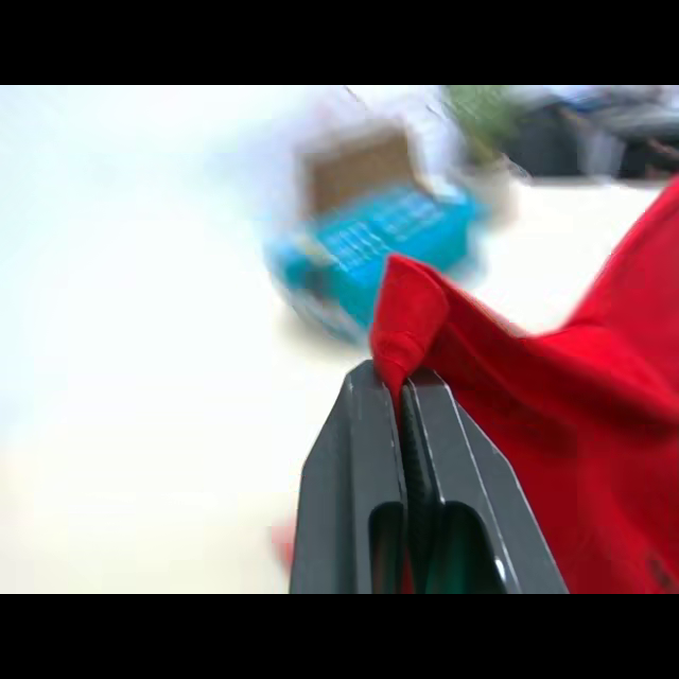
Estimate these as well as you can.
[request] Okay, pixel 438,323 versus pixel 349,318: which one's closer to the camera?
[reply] Pixel 438,323
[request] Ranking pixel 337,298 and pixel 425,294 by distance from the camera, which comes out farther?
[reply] Pixel 337,298
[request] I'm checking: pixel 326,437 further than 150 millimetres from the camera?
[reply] No
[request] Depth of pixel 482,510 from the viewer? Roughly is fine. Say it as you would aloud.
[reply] Fifty-eight millimetres
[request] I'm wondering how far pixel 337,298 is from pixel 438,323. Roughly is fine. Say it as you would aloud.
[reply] Three hundred thirty-three millimetres
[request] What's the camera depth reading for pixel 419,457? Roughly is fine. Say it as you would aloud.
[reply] Sixty-five millimetres
